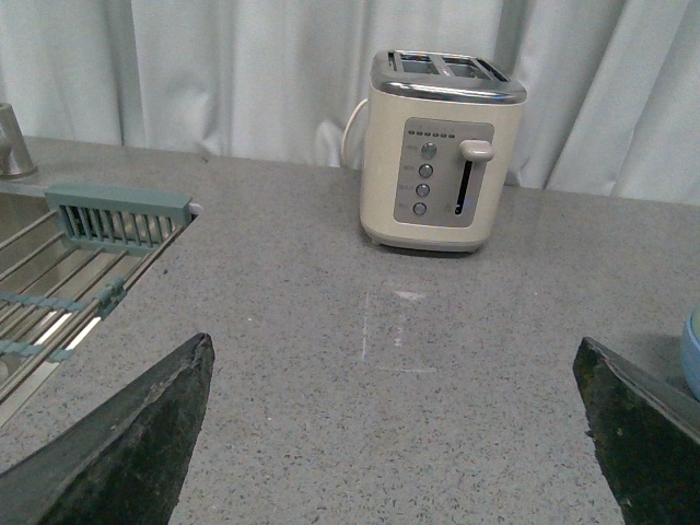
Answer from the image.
the blue bowl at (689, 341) side-to-side offset from the fingertips - right: 0.249 m
lateral correction for the toaster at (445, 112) - right
